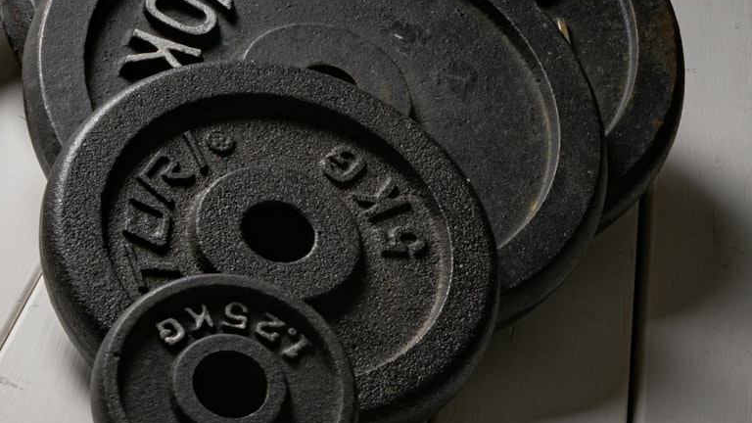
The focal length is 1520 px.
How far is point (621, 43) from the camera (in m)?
0.760
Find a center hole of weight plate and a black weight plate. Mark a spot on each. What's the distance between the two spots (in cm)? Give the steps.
Center hole of weight plate: pixel (230, 384), depth ≈ 59.6 cm
Black weight plate: pixel (280, 223), depth ≈ 65.0 cm
Difference in the image plane ≈ 6.7 cm
Depth difference = 65.0 - 59.6 = 5.4 cm
Distance = sqrt(difference in the image plane^2 + depth difference^2) = sqrt(6.7^2 + 5.4^2) = 8.6 cm
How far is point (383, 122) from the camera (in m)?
0.660
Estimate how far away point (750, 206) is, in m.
0.778
